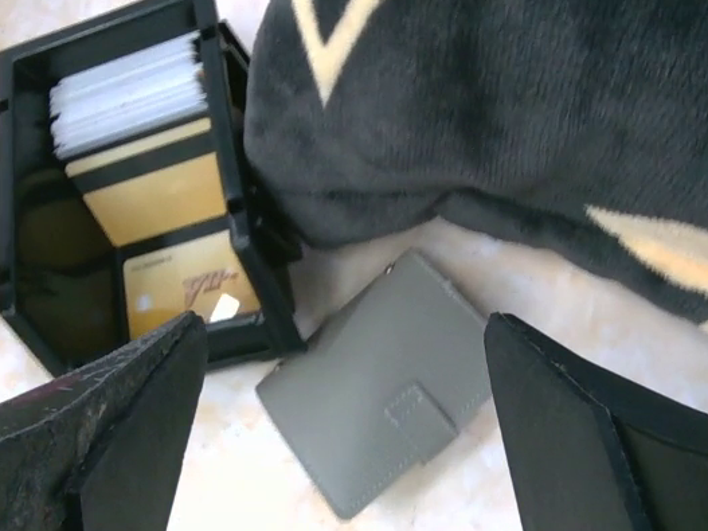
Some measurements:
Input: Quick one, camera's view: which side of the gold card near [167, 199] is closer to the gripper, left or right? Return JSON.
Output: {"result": "right"}
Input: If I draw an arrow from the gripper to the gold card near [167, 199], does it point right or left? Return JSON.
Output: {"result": "left"}
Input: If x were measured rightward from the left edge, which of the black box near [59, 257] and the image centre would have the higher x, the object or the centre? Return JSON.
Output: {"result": "the centre"}
